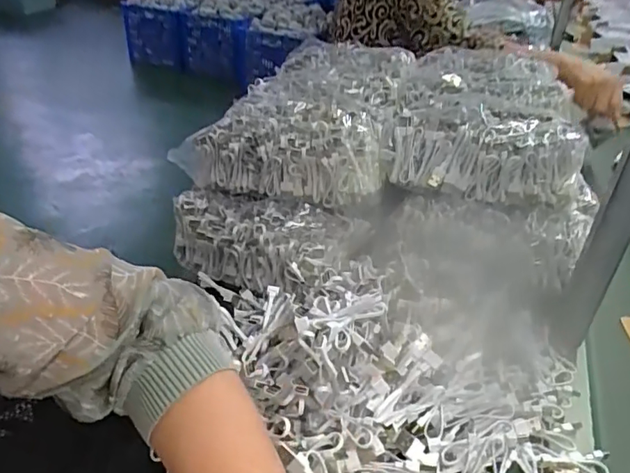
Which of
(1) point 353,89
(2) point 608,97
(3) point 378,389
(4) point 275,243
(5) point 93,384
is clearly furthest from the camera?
(2) point 608,97

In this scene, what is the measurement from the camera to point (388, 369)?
37.9cm

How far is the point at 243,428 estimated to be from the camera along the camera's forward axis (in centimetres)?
28.5

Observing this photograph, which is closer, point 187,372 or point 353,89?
point 187,372

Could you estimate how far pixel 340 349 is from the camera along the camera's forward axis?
0.38 meters

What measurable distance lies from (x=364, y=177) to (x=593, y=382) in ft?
1.03

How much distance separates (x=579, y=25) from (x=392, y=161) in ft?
5.88

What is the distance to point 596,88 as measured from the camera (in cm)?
88.4

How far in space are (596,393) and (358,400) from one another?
288mm

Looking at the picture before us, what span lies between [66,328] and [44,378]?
0.04 meters

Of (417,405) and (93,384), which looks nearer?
(93,384)

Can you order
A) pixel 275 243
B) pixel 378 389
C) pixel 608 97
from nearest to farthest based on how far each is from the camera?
pixel 378 389
pixel 275 243
pixel 608 97

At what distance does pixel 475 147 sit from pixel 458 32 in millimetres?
562

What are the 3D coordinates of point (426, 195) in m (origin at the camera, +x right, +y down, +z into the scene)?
(0.130, -0.048, 0.608)

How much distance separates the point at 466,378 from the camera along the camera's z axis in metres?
0.41

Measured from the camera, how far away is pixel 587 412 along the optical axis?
1.547 ft

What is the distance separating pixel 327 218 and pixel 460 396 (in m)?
0.25

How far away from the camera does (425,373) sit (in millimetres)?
389

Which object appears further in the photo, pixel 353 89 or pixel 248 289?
pixel 353 89

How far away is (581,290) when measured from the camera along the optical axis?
1.710 ft

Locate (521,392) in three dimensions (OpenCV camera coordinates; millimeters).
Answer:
(164, 124, 413)

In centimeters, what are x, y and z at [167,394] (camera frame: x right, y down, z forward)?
(-8.6, 9.2, 30.4)

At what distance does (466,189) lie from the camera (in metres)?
0.60
